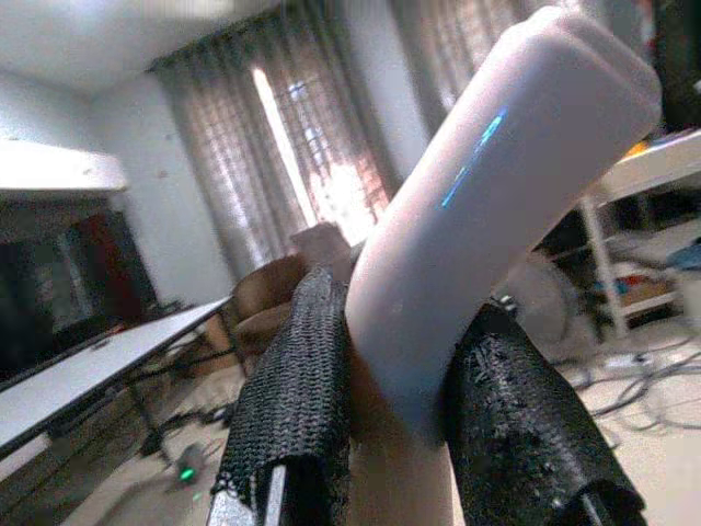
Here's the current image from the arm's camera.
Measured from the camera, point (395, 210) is 0.074 m away.
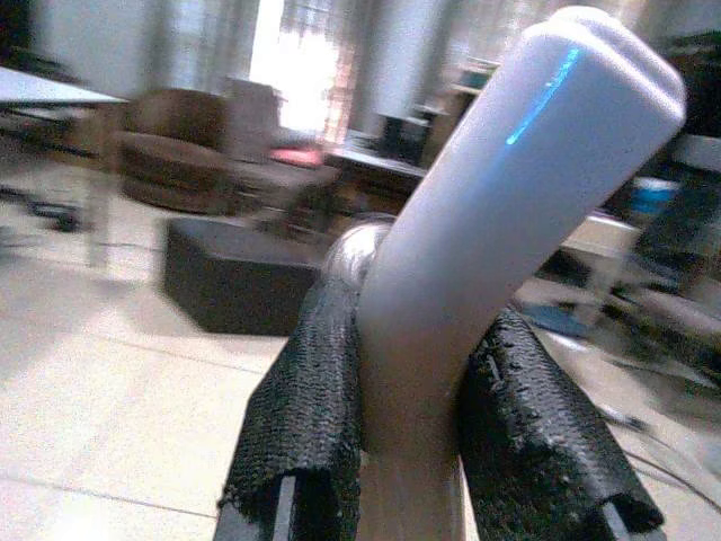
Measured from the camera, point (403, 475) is 0.079 m away.
